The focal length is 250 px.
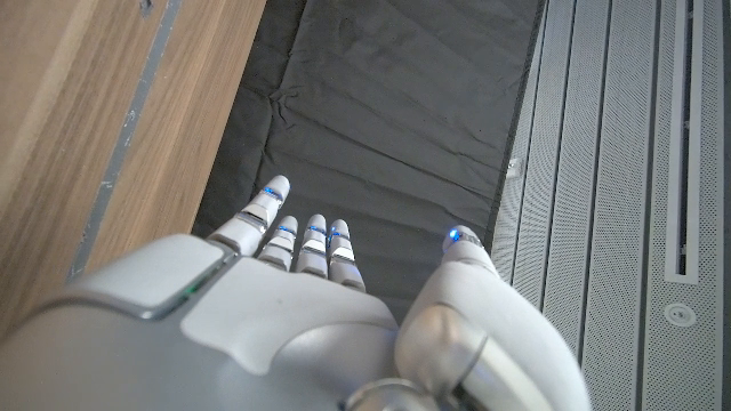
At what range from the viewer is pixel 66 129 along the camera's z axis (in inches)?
6.83

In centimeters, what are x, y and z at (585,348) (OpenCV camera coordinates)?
(106.5, 60.0, 119.9)

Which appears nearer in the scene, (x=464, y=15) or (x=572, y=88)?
(x=464, y=15)

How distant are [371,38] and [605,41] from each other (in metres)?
1.582

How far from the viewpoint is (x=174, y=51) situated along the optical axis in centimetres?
26.9

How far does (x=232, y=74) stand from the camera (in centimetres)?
45.5

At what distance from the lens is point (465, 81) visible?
0.838 meters

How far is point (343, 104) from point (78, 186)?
0.585 meters

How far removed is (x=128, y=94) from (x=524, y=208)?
1.935 meters

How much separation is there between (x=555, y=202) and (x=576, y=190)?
0.118m

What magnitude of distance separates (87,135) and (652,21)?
210.5 centimetres

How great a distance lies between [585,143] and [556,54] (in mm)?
710

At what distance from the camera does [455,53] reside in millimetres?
824

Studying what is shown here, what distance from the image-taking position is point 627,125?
1.237 m

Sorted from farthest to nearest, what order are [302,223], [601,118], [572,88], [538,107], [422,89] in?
[538,107] > [572,88] > [601,118] > [422,89] > [302,223]

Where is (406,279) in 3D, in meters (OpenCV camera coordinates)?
(0.137, 0.188, 0.762)

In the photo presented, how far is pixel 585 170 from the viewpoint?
1.374 m

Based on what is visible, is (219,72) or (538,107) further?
(538,107)

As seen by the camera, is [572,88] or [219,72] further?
[572,88]

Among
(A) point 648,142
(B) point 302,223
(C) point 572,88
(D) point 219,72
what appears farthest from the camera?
(C) point 572,88

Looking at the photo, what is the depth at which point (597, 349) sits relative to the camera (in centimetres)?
115.1

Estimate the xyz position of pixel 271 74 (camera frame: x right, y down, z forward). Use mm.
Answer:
(-216, -307, 614)

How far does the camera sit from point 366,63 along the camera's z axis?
724mm
